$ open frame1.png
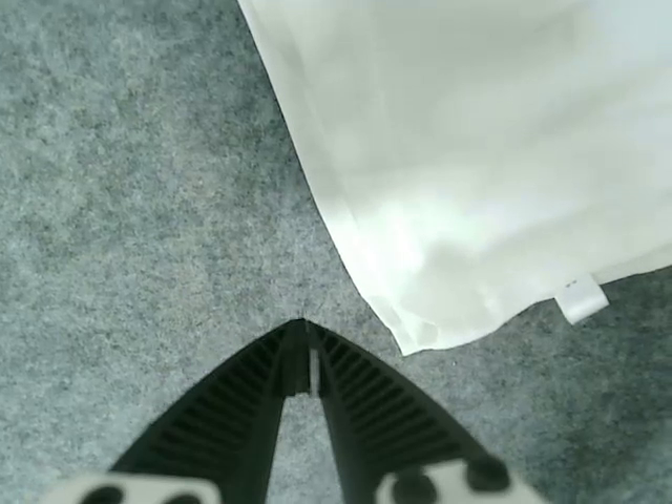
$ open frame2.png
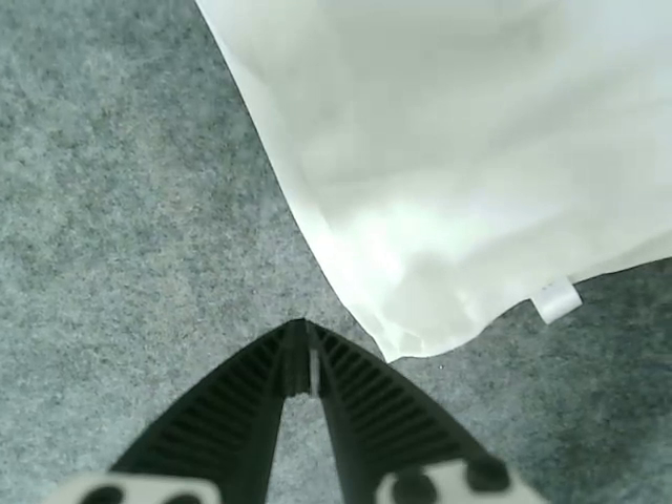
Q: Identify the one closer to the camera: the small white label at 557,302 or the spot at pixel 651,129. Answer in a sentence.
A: The closer one is the spot at pixel 651,129.
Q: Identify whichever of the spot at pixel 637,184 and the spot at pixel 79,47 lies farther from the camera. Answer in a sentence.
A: The spot at pixel 637,184, it's more distant.
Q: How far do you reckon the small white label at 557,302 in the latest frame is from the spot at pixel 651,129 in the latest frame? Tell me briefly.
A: Close to 66 mm.
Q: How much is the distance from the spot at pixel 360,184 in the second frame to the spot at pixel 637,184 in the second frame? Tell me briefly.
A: Around 92 mm.
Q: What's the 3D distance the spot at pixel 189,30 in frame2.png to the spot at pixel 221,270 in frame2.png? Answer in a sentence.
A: That's roughly 76 mm.
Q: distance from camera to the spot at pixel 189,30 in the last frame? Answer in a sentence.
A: It's 135 mm away.
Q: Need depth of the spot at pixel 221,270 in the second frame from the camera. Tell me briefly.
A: Roughly 166 mm.
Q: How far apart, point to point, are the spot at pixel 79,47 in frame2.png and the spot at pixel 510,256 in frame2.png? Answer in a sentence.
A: That's roughly 151 mm.
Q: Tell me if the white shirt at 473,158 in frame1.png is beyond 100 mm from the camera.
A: yes
